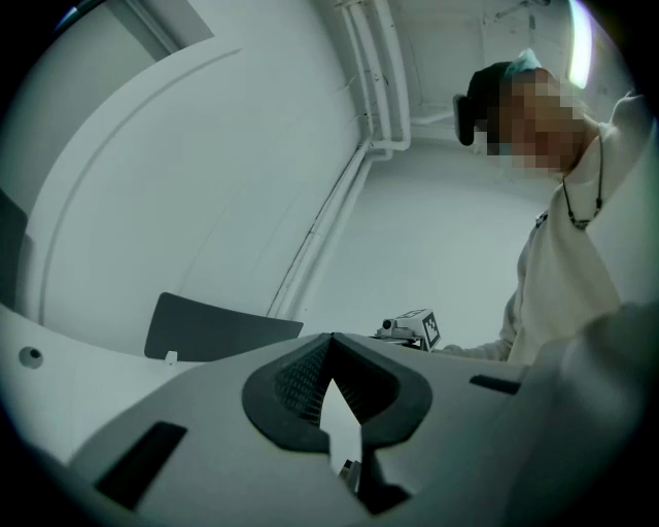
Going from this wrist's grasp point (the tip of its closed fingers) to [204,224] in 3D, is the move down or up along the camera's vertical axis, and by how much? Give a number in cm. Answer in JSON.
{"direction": "up", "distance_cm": 17.7}

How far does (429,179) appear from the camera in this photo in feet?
4.020

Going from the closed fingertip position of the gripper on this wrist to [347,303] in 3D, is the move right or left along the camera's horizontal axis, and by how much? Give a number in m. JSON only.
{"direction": "right", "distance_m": 0.121}

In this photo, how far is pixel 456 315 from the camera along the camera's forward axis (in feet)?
2.548

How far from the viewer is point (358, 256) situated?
3.771 ft

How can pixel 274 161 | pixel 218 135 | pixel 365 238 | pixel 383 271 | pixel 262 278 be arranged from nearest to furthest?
pixel 218 135
pixel 274 161
pixel 262 278
pixel 383 271
pixel 365 238

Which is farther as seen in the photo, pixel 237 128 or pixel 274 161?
pixel 274 161

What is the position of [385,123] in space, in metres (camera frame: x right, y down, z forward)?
(0.519, -1.241, 1.097)

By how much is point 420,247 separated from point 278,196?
994mm

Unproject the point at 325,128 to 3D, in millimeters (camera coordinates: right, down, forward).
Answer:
(-18, -914, 893)

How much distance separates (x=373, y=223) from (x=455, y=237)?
650 millimetres

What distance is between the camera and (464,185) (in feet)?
3.542

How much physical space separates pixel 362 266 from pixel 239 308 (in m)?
0.832

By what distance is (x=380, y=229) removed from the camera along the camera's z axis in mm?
1190

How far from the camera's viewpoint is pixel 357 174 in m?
1.458

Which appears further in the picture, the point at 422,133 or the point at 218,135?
the point at 422,133

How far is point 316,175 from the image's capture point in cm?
95.9

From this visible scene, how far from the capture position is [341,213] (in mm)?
1307

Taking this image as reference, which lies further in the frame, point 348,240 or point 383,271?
point 348,240

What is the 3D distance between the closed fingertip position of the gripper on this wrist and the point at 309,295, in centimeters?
96.1

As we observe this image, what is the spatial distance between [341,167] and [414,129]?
1.053m

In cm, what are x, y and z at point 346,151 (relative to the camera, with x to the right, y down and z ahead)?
(15.8, -94.4, 120.1)

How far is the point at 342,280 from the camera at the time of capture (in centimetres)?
110.9

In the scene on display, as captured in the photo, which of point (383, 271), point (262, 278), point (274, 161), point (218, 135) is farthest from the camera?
point (383, 271)

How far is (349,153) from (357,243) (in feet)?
2.759

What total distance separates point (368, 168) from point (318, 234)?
1018 mm

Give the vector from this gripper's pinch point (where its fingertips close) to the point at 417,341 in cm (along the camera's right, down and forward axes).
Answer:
(15.2, 9.5, 12.8)
